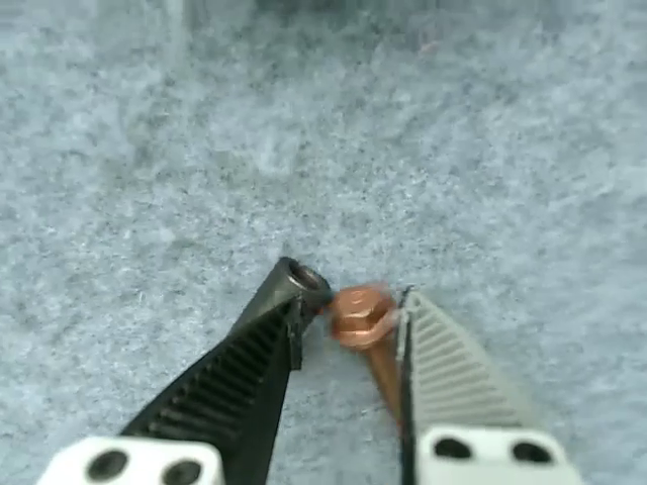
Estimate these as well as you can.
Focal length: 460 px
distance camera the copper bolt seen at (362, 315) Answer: ~4.7 in.
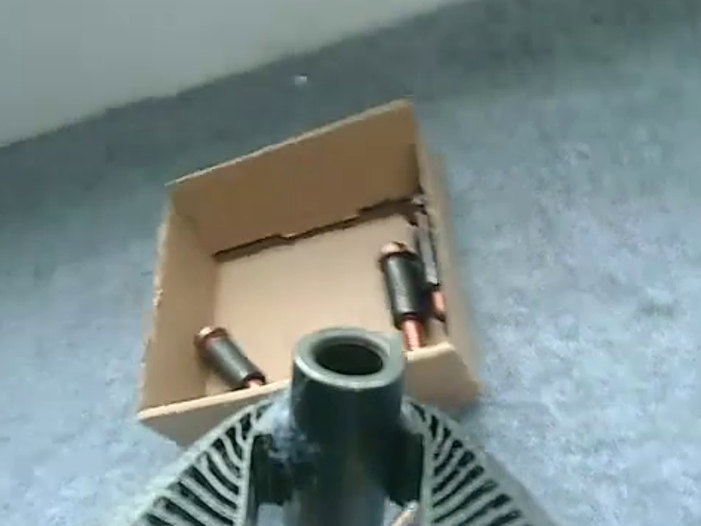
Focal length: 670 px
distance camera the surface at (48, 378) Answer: ~16.7 in.
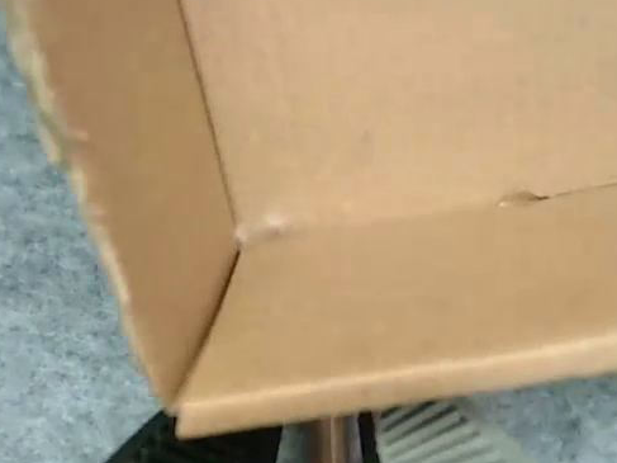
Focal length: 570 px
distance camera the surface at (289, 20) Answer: ~3.9 in.
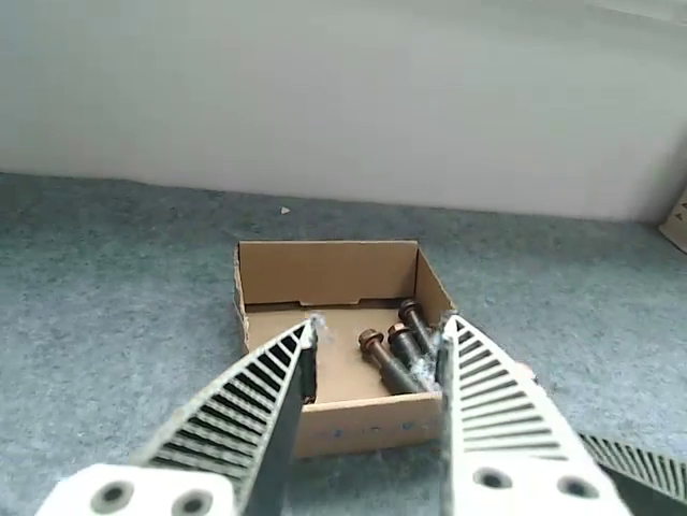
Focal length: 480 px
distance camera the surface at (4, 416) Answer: ~10.9 in.
